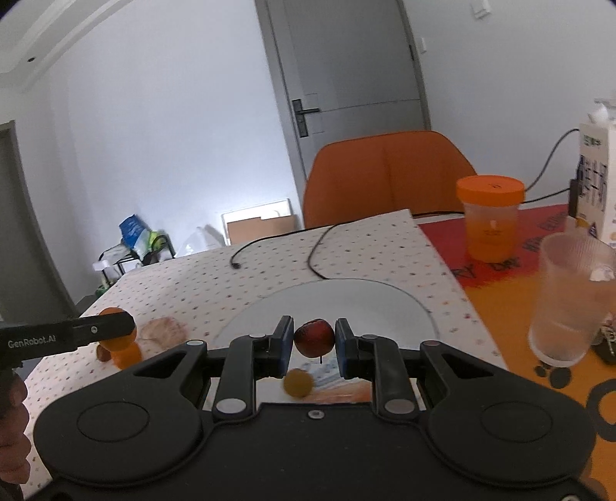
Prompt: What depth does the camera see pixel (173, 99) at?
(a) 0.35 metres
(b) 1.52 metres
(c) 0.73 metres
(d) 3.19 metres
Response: b

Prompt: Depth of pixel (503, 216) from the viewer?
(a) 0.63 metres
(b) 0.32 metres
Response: b

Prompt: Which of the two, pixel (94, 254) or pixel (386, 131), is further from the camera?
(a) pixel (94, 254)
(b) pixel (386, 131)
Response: a

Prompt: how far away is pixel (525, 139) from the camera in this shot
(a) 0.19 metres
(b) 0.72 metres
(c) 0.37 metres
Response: b

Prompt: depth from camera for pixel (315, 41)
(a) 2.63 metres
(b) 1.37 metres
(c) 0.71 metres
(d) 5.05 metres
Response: b

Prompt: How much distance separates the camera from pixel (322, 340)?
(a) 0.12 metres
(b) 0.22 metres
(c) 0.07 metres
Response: a

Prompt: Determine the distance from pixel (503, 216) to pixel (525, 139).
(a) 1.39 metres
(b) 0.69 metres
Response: b

